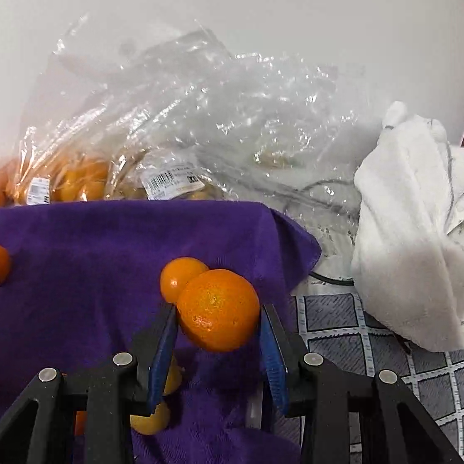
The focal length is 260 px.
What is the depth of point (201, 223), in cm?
19.2
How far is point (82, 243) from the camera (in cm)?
21.5
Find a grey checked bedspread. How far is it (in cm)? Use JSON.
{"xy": [358, 328], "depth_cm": 14.8}
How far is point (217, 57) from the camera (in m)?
0.22
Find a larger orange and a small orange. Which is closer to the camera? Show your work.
Larger orange: pixel (219, 310), depth ≈ 10.5 cm
Small orange: pixel (178, 281), depth ≈ 15.6 cm
Compare the depths: 10.5 < 15.6
Closer to the camera: larger orange
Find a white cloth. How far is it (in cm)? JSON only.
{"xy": [421, 229], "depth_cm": 12.2}
